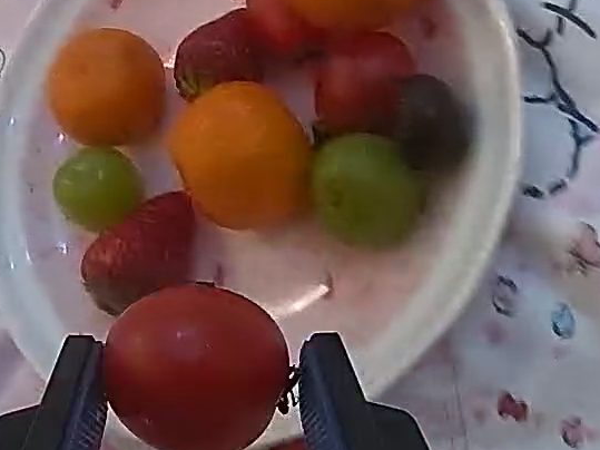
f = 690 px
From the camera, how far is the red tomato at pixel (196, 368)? Roughly 11.0 cm.
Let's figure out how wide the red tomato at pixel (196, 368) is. Roughly 3.2 cm.
